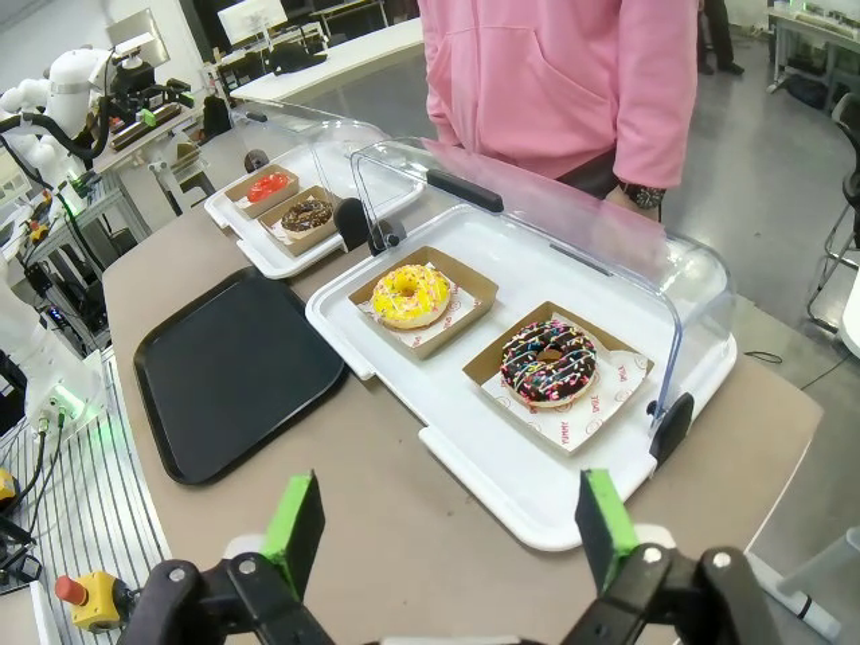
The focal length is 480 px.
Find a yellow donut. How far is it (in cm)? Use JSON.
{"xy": [413, 294], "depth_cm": 57.4}
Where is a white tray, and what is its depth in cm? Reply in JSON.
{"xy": [527, 483], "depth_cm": 39.3}
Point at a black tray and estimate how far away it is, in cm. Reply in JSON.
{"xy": [229, 370], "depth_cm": 60.1}
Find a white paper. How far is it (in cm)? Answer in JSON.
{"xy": [569, 423], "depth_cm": 43.2}
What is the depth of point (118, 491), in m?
0.684
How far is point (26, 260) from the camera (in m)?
1.526
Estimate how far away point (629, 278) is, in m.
0.306
